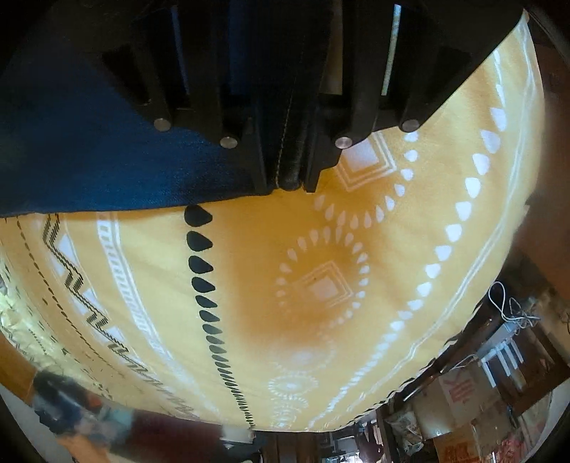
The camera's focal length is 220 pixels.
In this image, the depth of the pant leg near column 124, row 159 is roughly 4 inches.
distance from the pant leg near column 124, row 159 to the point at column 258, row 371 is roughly 12 inches
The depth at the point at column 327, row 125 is 3 inches.
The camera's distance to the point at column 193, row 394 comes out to 15 inches.
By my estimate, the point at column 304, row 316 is 8 inches from the camera.
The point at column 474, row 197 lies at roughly 6 inches from the camera.
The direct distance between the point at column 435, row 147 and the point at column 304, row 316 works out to 8 inches.
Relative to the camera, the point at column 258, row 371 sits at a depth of 11 inches.
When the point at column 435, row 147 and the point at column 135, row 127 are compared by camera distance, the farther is the point at column 435, row 147.
